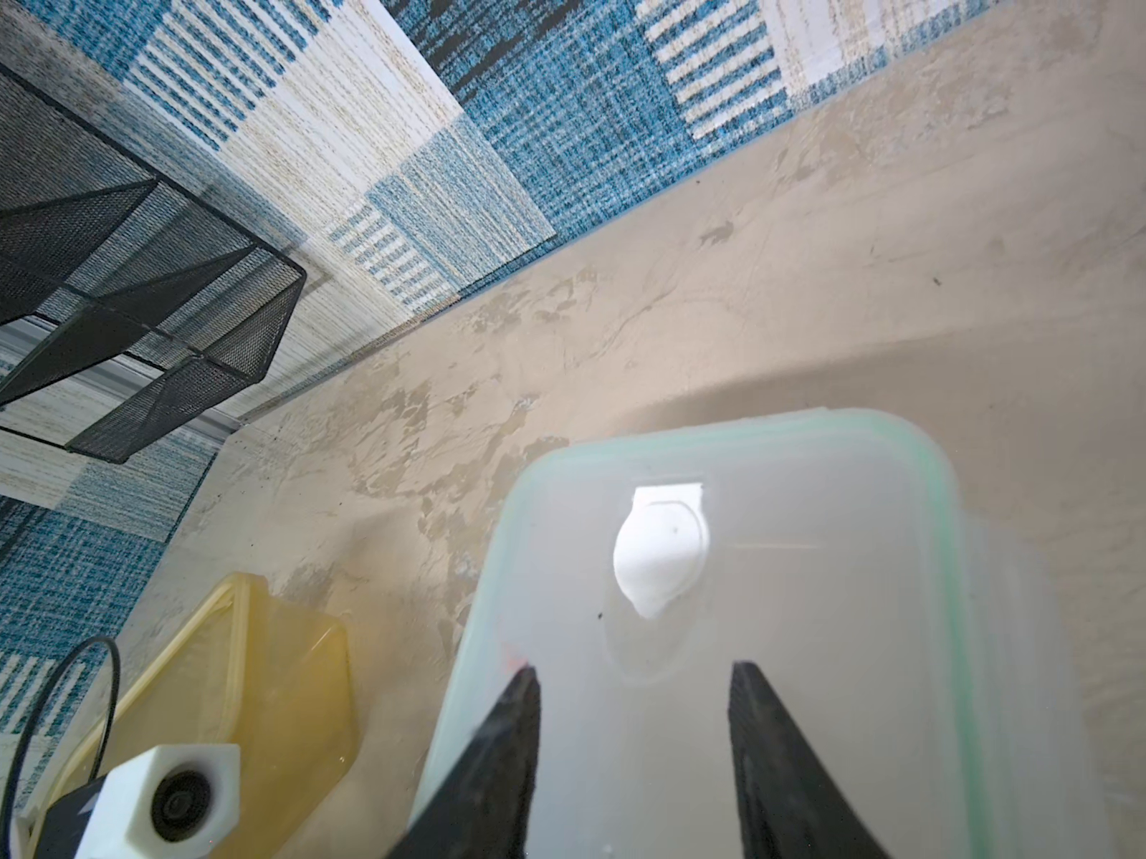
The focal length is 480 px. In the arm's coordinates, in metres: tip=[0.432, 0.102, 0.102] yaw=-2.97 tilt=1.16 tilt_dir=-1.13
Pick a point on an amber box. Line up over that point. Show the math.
Amber box: pixel (269, 671)
Where the gripper would land: (788, 741)
Gap right in the image ≈ -0.243 m
Gap up in the image ≈ 0.032 m
Image right, in the arm's axes = (cos(yaw), sin(yaw)) = (cos(-2.97), sin(-2.97)) = (-0.985, -0.171)
Image up, in the arm's axes = (-sin(yaw), cos(yaw)) = (0.171, -0.985)
Move = gap right * image right + gap up * image up = -0.243 * (-0.985, -0.171) + 0.032 * (0.171, -0.985) = (0.245, 0.010) m
Goal = tip + move = (0.432, 0.102) + (0.245, 0.010) = (0.677, 0.112) m
Distance to move = sqrt(0.245^2 + 0.010^2) = 0.245 m
Lined up before the move (within 0.02 m)? 0.245 >= 0.02, so no
